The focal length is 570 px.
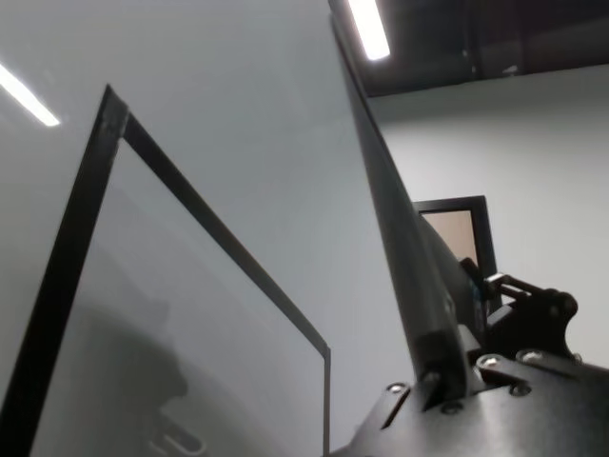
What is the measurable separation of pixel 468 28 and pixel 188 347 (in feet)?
6.801

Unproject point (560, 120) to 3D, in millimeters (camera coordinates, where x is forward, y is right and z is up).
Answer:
(2065, 891, 425)

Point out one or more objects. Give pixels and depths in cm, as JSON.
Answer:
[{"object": "poster", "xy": [455, 232], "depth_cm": 192.5}]

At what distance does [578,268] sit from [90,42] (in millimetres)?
1812

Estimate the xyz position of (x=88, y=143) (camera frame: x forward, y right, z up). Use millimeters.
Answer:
(227, -88, 38)

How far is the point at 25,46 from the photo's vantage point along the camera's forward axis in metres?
0.203

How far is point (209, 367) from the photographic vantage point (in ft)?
0.956

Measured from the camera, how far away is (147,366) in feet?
0.796

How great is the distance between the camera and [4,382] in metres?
0.175

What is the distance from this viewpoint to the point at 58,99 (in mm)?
215

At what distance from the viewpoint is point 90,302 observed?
215 mm

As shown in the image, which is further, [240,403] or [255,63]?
[255,63]

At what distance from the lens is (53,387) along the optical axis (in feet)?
0.633

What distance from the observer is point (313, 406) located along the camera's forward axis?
0.428 meters

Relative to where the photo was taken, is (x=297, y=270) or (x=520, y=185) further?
(x=520, y=185)

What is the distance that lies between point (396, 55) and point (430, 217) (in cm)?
66.5

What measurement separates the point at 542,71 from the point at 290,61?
196.8cm

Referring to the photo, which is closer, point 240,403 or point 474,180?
point 240,403
